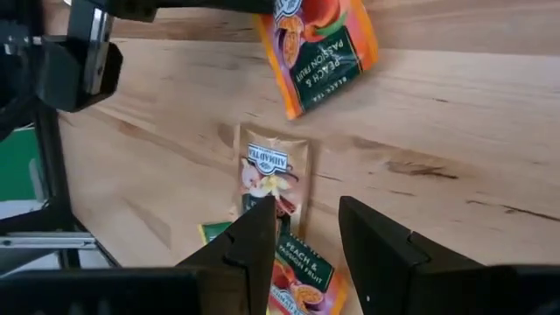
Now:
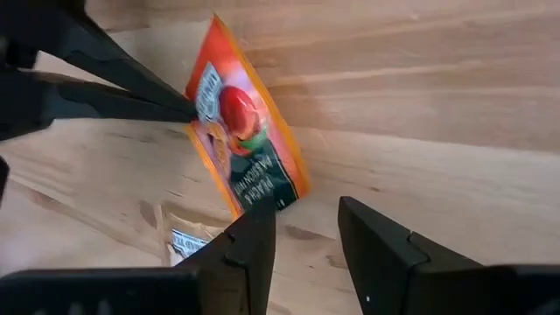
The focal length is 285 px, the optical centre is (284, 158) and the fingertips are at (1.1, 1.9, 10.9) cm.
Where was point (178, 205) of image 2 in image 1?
[256, 124]
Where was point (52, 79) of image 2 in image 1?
out of view
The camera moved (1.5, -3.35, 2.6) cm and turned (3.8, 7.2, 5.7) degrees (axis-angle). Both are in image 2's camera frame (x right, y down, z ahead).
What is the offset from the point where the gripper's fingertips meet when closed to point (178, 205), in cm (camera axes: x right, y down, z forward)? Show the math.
In image 1: (256, 124)
Lens distortion: small
With the camera's turn undone = (256, 124) rotated by (-3.8, -7.2, -5.7) degrees = (217, 147)
Disparity in y = 147 - 205 = -58 px
Pixels from centre = 147 - 158 = -11 px
Depth = (focal length * move down - pixels from centre * move ahead) / disparity = (285 * (-3.35) - (-11) * 2.6) / (-58) = (-954.75 - (-28.6)) / (-58) = -926.15 / (-58) = 16.0 cm
Right of the camera = (x - centre x) * depth / focal length = (178 - 284) * 16.0 / 285 = -6.0 cm
Down from the camera = (y - centre y) * depth / focal length = (205 - 158) * 16.0 / 285 = 2.6 cm
From the fingertips = (right, down, depth) - fingertips = (-6.0, 2.6, 16.0) - (1.1, 1.9, 10.9) = (-7.1, 0.7, 5.1) cm
Between the fingers? no
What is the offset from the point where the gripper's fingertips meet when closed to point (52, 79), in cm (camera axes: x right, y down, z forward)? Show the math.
In image 1: out of view, so can't triangulate
Depth by eye ≈ 13.1 cm
Right of the camera ≈ -10.9 cm
Down from the camera ≈ -3.7 cm
From the fingertips = (right, down, depth) - fingertips = (-10.9, -3.7, 13.1) - (1.1, 1.9, 10.9) = (-12.0, -5.6, 2.2) cm
Between the fingers? no
